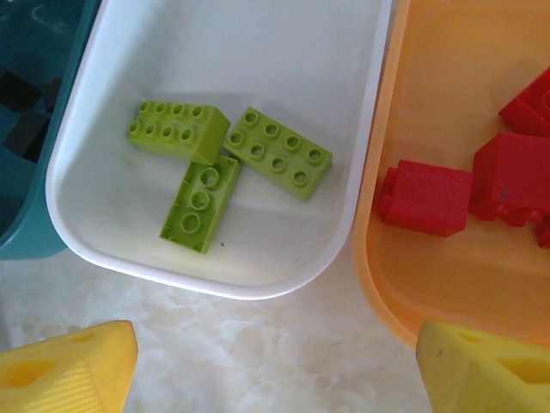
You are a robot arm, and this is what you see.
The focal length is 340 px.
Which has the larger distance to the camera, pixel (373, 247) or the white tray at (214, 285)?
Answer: Pixel (373, 247)
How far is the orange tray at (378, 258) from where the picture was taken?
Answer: 20.4cm
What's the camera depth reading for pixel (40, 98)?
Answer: 26.8cm
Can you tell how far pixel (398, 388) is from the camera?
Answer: 19.3cm
